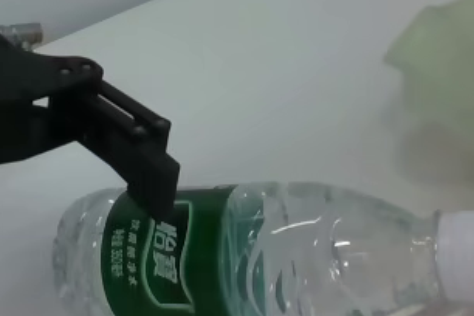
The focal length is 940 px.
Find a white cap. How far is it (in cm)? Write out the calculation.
Position in the image: (468, 247)
Edge pixels: (464, 213), (472, 305)
Span in pixels = sqrt((472 - 464)^2 + (305 - 213)^2) = 92 px
Actual span ≈ 3.2 cm
Distance from the camera = focal length * actual span / span in pixels = 940 * 3.2 / 92 = 32.7 cm
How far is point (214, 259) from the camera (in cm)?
36.1
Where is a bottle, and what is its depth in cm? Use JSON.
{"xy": [285, 262], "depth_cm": 35.4}
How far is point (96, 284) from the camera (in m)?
0.386
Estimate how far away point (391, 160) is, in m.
0.485
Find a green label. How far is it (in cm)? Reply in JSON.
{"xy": [161, 278], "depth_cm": 37.0}
